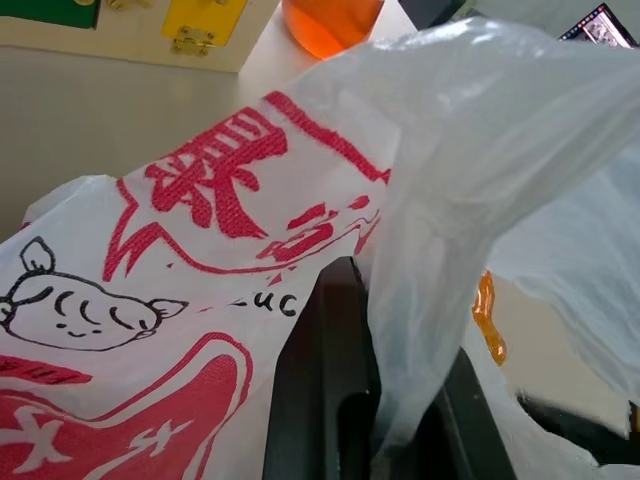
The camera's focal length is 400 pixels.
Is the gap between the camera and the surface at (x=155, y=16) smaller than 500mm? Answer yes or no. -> yes
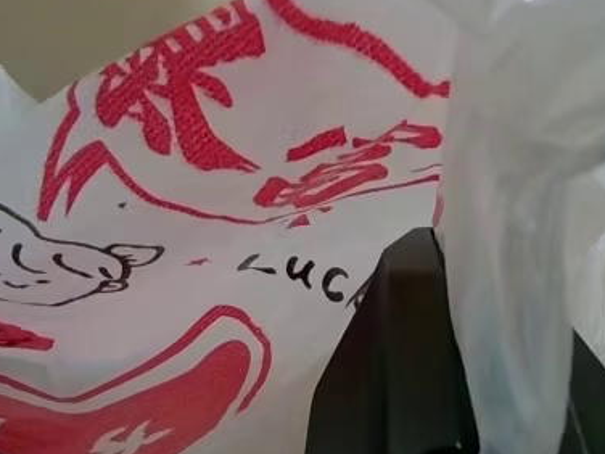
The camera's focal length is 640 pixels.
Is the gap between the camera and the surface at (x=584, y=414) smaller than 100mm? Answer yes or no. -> yes
